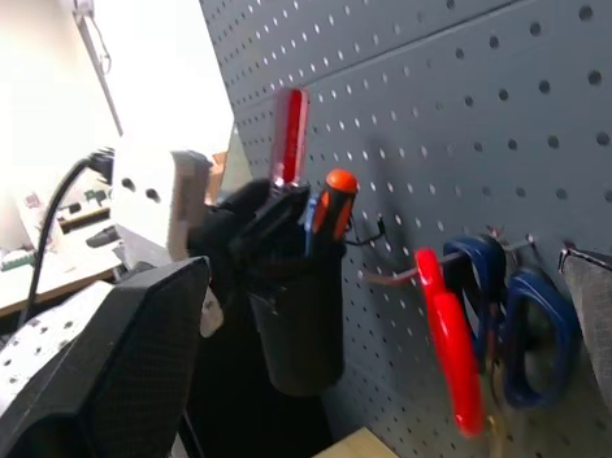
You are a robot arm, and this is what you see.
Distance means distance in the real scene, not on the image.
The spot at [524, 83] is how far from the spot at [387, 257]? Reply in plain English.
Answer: The actual distance between the spot at [387, 257] and the spot at [524, 83] is close to 19.4 centimetres.
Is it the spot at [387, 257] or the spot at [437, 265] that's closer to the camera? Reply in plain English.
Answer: Between the spot at [387, 257] and the spot at [437, 265], the one that comes first in depth is the spot at [437, 265].
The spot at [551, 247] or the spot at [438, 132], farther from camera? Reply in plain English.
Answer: Comparing how far the spot at [551, 247] and the spot at [438, 132] are from the camera, the farther is the spot at [438, 132].
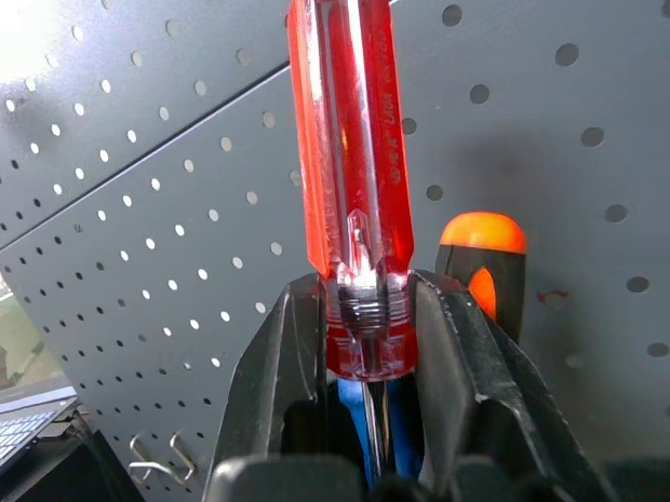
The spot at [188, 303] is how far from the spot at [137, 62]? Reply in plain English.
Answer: The actual distance between the spot at [137, 62] and the spot at [188, 303] is close to 11.7 centimetres.
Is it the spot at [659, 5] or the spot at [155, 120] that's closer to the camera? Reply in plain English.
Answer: Between the spot at [659, 5] and the spot at [155, 120], the one that comes first in depth is the spot at [659, 5].
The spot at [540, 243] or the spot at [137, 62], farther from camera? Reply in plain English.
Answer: Comparing how far the spot at [540, 243] and the spot at [137, 62] are from the camera, the farther is the spot at [137, 62].
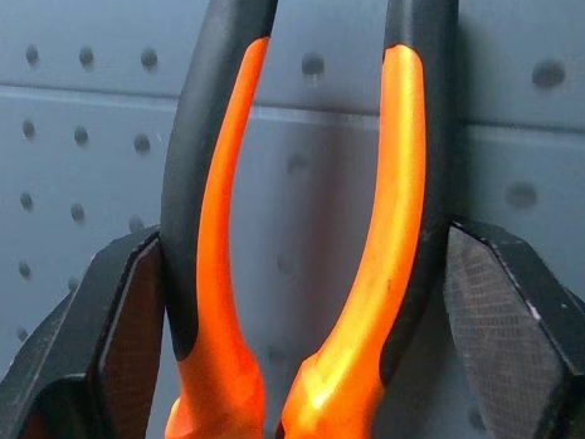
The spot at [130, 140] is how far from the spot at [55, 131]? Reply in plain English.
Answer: The actual distance between the spot at [55, 131] and the spot at [130, 140] is close to 2.9 centimetres.
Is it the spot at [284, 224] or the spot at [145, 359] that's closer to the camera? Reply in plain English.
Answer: Between the spot at [284, 224] and the spot at [145, 359], the one that comes first in depth is the spot at [145, 359].
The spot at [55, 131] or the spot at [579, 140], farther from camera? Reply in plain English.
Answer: Comparing how far the spot at [55, 131] and the spot at [579, 140] are from the camera, the farther is the spot at [55, 131].
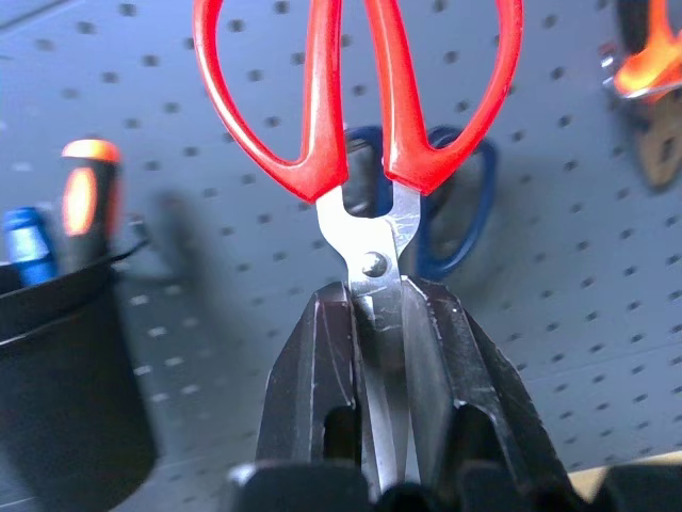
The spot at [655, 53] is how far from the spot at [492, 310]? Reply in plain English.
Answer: The actual distance between the spot at [492, 310] and the spot at [655, 53] is close to 15.0 centimetres.
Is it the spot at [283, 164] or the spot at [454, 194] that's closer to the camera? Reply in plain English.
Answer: Between the spot at [283, 164] and the spot at [454, 194], the one that comes first in depth is the spot at [283, 164].
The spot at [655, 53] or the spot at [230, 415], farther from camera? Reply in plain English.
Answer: Comparing how far the spot at [655, 53] and the spot at [230, 415] are from the camera, the farther is the spot at [230, 415].
